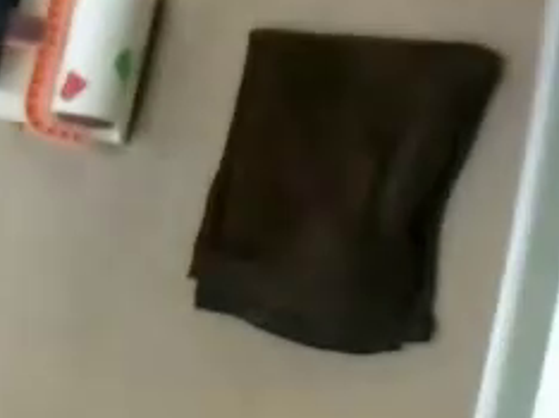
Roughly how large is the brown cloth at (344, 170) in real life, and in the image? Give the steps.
True span: about 16.3 cm
Edge pixels: (300, 343), (378, 40)
Apparent span = sqrt((378 - 300)^2 + (343 - 40)^2) = 313 px
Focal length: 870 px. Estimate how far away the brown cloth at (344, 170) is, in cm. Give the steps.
Distance from the camera = focal length * true span / apparent span = 870 * 16.3 / 313 = 45.3 cm
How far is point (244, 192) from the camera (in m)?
0.490
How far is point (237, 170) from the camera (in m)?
0.499
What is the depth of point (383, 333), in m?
0.415
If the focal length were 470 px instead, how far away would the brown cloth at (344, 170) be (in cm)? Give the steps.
Distance from the camera = focal length * true span / apparent span = 470 * 16.3 / 313 = 24.5 cm
